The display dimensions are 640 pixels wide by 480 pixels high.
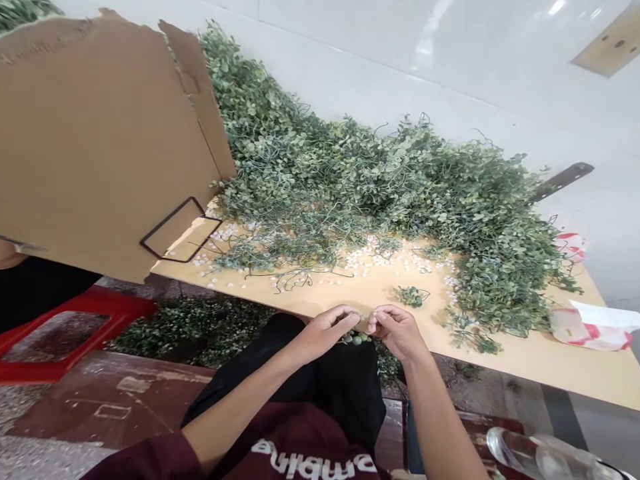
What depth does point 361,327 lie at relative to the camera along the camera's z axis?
1.194 feet

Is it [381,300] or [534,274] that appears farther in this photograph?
[534,274]

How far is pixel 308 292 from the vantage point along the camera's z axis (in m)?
0.436

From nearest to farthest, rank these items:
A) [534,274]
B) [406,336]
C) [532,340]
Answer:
[406,336], [532,340], [534,274]

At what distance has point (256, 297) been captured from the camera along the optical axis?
42.0cm

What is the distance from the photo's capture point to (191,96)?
1.139 ft

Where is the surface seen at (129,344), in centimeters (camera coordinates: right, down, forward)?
(-73.5, 54.0, 92.3)

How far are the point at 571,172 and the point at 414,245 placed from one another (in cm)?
48.8

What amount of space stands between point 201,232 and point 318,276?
0.290 metres

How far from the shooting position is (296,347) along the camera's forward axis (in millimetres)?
312

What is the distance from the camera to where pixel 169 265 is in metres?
0.452

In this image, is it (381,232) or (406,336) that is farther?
(381,232)

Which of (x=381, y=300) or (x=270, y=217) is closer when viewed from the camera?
(x=381, y=300)

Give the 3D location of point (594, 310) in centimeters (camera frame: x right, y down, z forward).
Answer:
(62.9, 21.5, 40.7)

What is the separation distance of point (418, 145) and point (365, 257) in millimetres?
388

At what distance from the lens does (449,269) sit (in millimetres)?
527

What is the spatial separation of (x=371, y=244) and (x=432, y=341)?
310mm

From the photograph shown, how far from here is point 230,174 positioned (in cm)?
52.3

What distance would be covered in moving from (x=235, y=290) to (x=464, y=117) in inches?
29.05

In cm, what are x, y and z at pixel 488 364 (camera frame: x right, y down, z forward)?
(34.7, 33.8, 39.2)

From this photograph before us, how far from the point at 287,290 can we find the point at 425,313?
1.032ft

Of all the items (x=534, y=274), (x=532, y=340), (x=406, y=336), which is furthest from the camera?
(x=534, y=274)

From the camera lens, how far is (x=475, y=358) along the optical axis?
1.300 feet
